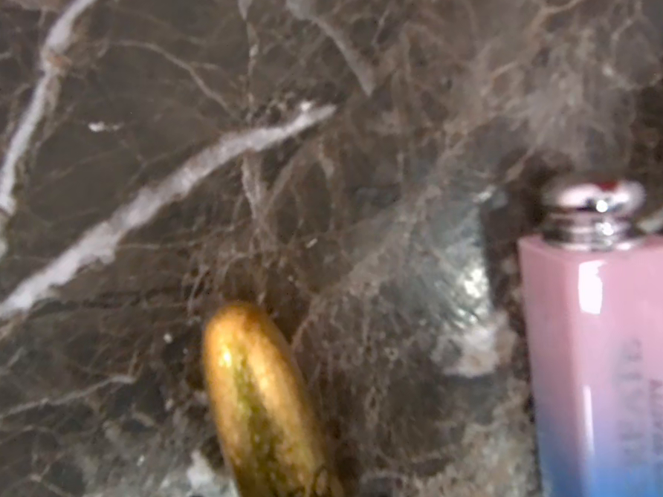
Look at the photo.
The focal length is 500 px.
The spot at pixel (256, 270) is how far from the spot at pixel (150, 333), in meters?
0.026 meters

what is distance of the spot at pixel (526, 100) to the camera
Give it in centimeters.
10.2 centimeters

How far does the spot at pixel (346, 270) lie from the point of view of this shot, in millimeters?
105 millimeters

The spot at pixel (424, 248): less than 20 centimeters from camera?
yes

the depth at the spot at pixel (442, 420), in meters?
0.113 meters

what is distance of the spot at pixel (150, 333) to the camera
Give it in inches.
4.1 inches

